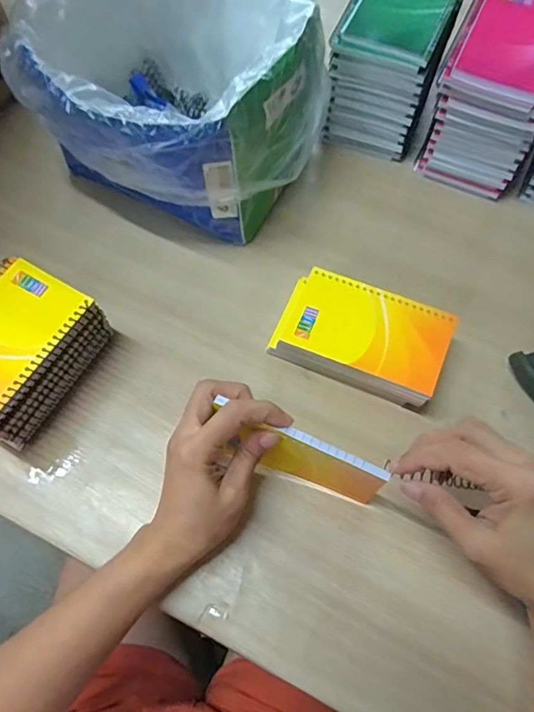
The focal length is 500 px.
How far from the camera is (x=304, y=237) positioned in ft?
1.708

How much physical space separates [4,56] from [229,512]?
0.409m

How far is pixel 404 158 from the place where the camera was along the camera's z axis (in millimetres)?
561

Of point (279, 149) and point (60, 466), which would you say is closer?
point (60, 466)

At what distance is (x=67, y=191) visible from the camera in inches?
21.91

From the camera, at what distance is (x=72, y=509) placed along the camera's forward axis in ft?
1.288

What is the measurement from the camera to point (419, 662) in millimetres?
350

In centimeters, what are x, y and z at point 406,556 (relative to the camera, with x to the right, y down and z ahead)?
(10.7, 15.5, 37.8)

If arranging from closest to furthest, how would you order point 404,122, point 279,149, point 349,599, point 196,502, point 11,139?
point 196,502 < point 349,599 < point 279,149 < point 404,122 < point 11,139

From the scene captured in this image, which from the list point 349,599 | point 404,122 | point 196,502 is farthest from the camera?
point 404,122

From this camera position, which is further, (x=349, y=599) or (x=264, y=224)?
(x=264, y=224)

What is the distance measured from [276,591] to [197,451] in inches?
5.21

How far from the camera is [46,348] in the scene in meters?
0.376

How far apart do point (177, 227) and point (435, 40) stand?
0.287 m

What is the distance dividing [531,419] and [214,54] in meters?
0.473

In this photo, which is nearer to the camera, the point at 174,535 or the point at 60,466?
the point at 174,535

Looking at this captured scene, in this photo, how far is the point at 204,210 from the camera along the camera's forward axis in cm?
47.3

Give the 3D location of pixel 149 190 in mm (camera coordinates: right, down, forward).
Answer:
(-105, -146, 451)

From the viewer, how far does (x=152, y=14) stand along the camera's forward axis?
53.7cm

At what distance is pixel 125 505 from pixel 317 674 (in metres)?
0.191

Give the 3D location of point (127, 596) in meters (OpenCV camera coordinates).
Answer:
(-0.094, 0.163, 0.324)

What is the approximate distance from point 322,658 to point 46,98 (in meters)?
0.480

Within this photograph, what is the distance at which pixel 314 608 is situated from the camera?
0.357 meters
